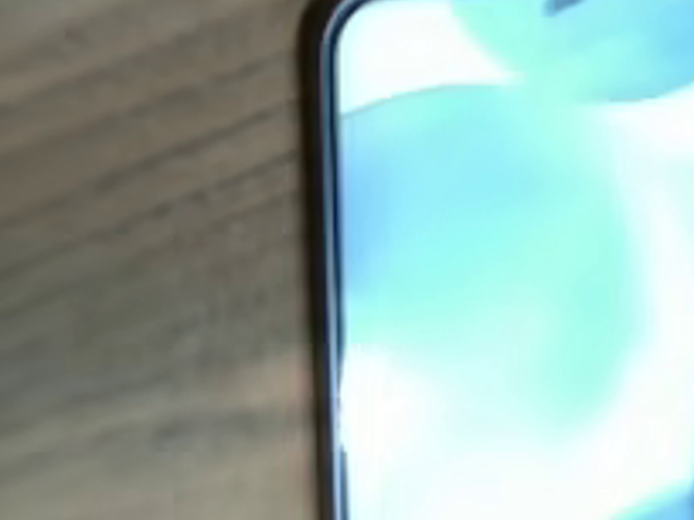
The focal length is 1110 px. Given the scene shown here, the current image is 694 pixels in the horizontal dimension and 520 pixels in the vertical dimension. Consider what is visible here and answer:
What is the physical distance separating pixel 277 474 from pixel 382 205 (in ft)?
0.170

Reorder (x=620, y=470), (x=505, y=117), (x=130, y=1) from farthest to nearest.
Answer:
(x=620, y=470), (x=505, y=117), (x=130, y=1)

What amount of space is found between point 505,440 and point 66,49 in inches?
3.99

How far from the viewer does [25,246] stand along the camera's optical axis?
0.154 meters

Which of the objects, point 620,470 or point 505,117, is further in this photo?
point 620,470

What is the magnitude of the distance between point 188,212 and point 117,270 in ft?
0.044

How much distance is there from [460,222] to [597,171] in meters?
0.024

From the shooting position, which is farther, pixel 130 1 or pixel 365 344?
pixel 365 344

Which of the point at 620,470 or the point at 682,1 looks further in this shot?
the point at 620,470

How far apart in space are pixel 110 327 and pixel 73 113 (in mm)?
34

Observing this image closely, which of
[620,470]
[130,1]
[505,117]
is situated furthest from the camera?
[620,470]

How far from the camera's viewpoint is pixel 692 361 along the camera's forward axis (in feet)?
0.674

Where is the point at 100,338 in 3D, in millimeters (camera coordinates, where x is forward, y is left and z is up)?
(164, 37, -12)

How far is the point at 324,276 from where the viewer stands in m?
0.173

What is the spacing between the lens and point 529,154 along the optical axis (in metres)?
0.170

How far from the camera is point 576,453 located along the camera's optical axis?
20.4 cm

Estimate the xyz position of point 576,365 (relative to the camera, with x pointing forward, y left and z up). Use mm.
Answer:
(194, -39, -18)

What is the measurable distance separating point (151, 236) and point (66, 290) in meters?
0.015

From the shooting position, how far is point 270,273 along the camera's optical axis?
171mm

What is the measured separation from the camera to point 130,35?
0.148 metres

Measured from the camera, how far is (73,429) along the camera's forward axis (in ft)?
0.553

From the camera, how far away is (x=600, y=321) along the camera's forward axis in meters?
0.191

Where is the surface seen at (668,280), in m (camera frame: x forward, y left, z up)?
(0.193, -0.055, -0.003)
